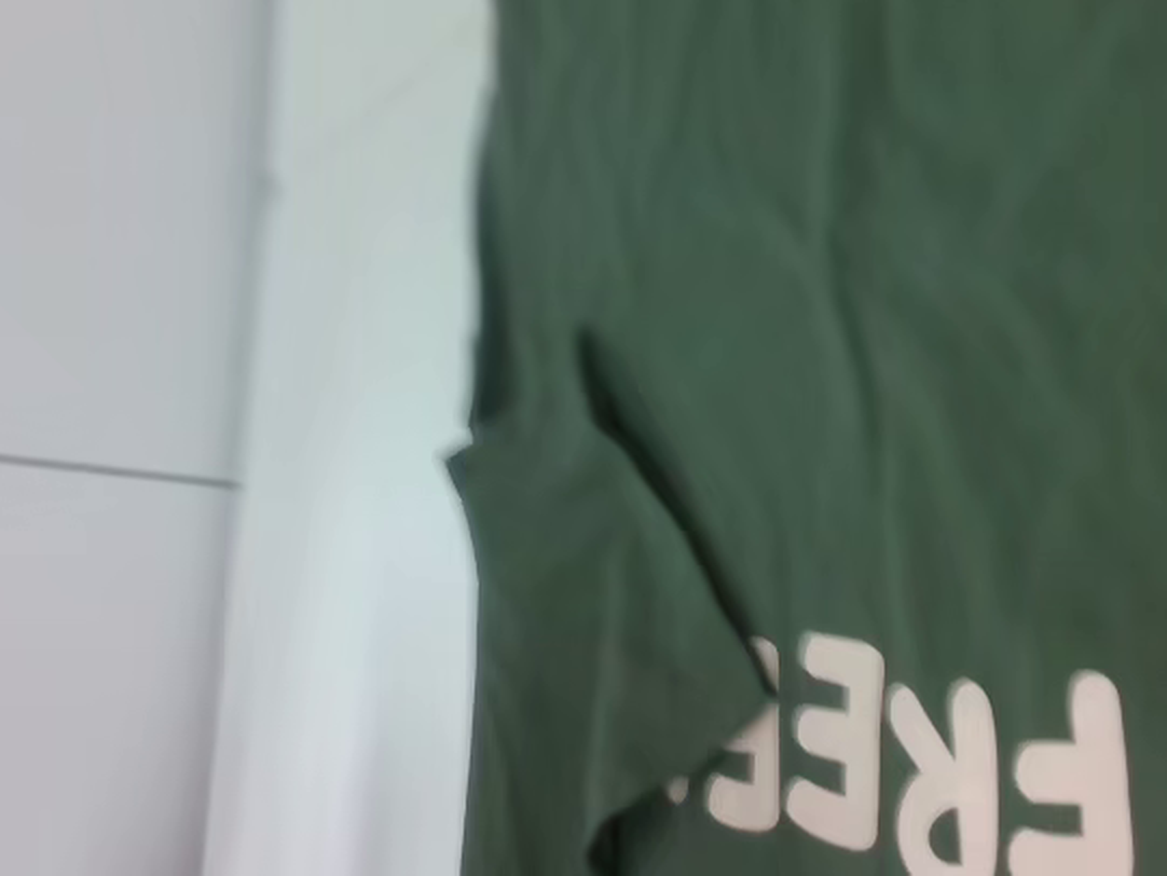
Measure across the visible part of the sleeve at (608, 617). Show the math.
Actual size ≈ 12.8 cm
Opposite edges: (603, 432), (615, 818)
Size in pixels = √((615 - 603)² + (818 - 432)²) = 386 px
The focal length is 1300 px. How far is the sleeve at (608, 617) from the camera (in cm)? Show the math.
Depth = focal length · actual size / size in pixels = 1300 · 12.8 / 386 = 43.1 cm
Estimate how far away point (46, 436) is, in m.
0.85
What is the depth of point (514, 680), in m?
0.50
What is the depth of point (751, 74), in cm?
42.8
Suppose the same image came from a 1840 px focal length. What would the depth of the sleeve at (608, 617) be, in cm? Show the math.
Depth = focal length · actual size / size in pixels = 1840 · 12.8 / 386 = 61.0 cm
